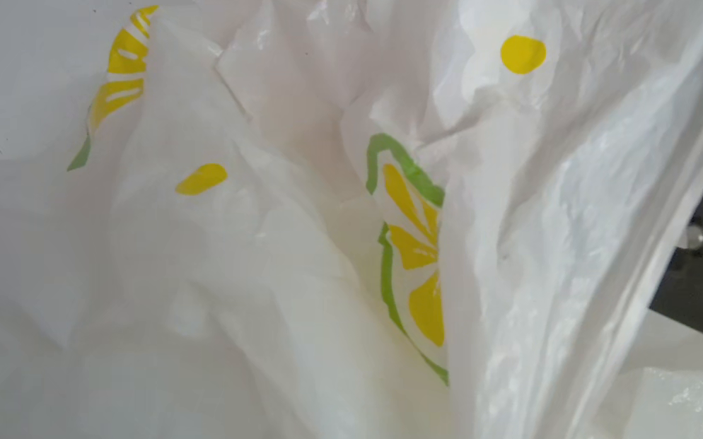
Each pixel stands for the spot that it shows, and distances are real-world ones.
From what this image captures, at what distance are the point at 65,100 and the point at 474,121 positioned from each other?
23.9 centimetres

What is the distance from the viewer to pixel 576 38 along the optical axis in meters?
0.099

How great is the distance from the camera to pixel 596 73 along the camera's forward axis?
0.094 meters

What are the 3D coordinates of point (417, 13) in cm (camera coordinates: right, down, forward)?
(1.7, -4.7, 11.7)

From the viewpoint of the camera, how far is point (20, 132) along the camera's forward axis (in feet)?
0.856

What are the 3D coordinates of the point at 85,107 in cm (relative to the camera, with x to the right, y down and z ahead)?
(-12.3, -5.0, 27.3)

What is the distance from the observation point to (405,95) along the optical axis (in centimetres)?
11.6

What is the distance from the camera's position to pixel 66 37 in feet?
0.973

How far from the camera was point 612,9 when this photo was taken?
0.319 ft

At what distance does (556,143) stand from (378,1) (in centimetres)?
6.4

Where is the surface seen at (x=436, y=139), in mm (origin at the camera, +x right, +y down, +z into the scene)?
(20, -16, 105)

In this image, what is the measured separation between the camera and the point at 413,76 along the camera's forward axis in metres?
0.116

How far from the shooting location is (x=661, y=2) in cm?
9.3

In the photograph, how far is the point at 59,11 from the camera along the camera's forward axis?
306 millimetres
